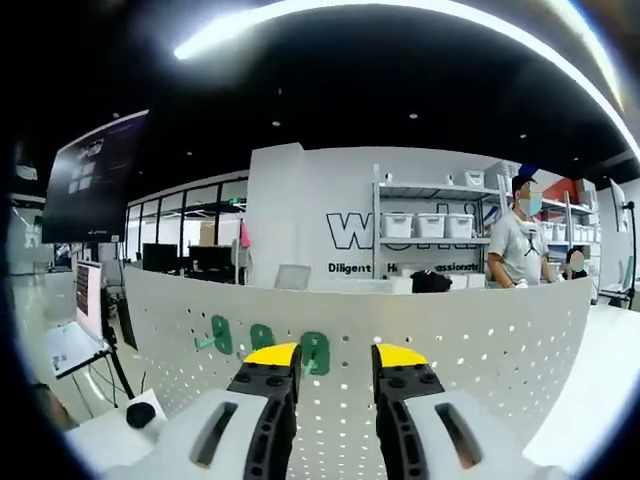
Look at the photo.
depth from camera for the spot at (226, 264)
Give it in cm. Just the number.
302
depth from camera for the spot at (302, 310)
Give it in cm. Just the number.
17
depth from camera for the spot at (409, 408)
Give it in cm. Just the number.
5
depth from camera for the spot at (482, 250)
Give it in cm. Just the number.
239
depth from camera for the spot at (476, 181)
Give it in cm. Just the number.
200
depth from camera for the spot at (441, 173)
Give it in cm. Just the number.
251
